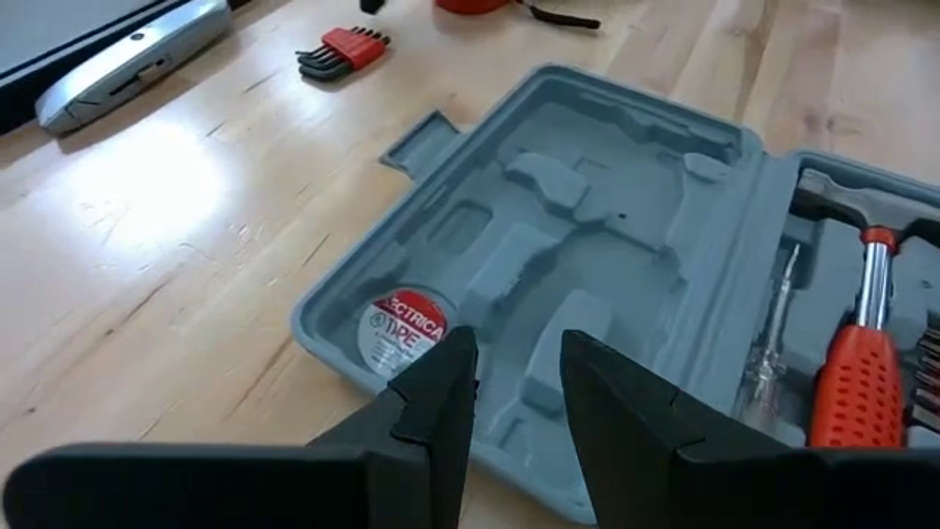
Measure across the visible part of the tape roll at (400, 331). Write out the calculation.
True span ~ 3.7 cm
Edge pixels: (361, 355), (437, 297)
Span in pixels = sqrt((437 - 361)**2 + (355 - 297)**2) = 96 px
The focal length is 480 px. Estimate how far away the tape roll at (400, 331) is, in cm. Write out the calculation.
Distance = focal length * true span / span in pixels = 480 * 3.7 / 96 = 18.5 cm
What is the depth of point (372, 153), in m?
0.256
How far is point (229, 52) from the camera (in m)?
0.319
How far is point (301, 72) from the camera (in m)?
0.300
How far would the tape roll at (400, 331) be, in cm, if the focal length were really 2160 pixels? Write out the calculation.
Distance = focal length * true span / span in pixels = 2160 * 3.7 / 96 = 83.2 cm
